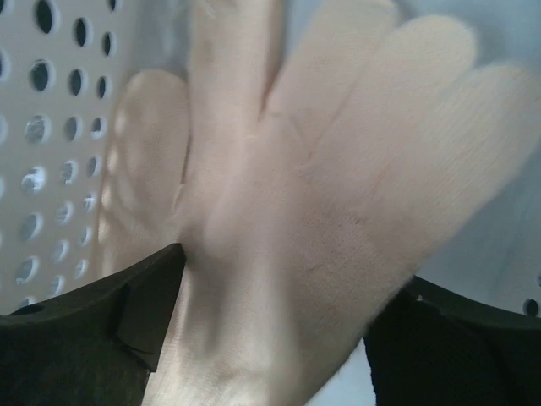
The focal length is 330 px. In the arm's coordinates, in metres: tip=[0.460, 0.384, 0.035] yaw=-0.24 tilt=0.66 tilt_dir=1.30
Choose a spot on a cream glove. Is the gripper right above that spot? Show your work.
Cream glove: pixel (341, 141)
Where the gripper would land: (265, 250)
Gap right in the picture: about 0.031 m
Gap up in the picture: about 0.048 m
Picture right, in the arm's axes = (cos(yaw), sin(yaw)) = (cos(-0.24), sin(-0.24)) = (0.971, -0.238)
Picture up, in the arm's axes = (-sin(yaw), cos(yaw)) = (0.238, 0.971)
Move = gap right * picture right + gap up * picture up = 0.031 * (0.971, -0.238) + 0.048 * (0.238, 0.971) = (0.042, 0.039) m
Goal = tip + move = (0.460, 0.384) + (0.042, 0.039) = (0.502, 0.423) m
Distance to move = sqrt(0.042^2 + 0.039^2) = 0.057 m
Lined up (within 0.02 m)? 0.057 >= 0.02, so no
